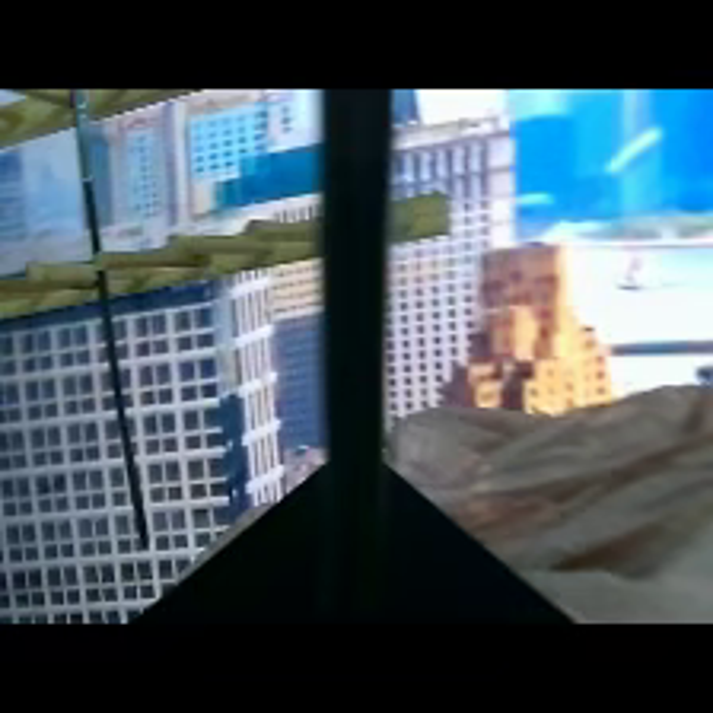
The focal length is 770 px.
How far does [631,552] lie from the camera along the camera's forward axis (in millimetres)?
307

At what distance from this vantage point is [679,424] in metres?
0.33

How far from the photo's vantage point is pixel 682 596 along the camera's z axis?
283mm

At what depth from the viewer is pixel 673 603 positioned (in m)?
0.28

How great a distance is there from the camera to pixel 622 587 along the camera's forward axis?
29.7cm

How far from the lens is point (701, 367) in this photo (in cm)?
34.3

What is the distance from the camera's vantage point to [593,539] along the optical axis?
1.056ft

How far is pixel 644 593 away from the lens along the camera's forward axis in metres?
0.29

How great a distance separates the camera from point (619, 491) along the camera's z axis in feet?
1.06
